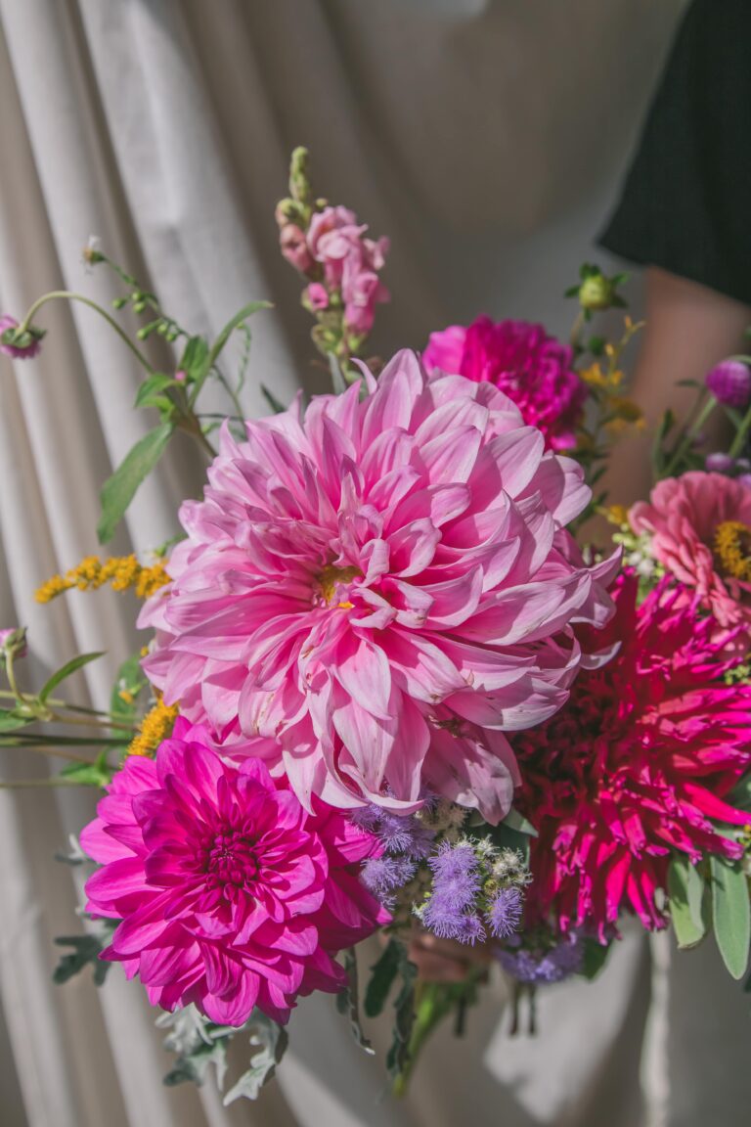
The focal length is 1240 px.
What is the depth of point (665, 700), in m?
0.49
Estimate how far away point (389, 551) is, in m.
0.45
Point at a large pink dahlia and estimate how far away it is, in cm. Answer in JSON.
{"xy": [380, 593], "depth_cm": 44.9}
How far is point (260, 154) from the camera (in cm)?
76.9
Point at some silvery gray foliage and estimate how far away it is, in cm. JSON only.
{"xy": [213, 1050], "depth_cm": 61.2}
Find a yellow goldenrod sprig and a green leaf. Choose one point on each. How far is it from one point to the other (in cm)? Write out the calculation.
Yellow goldenrod sprig: at (106, 575), depth ≈ 58.8 cm
Green leaf: at (129, 479), depth ≈ 56.8 cm
Offset across the image ≈ 4.7 cm
Depth offset = 58.8 - 56.8 = 2.0 cm
Distance = sqrt(offset across the image^2 + depth offset^2) = sqrt(4.7^2 + 2.0^2) = 5.1 cm
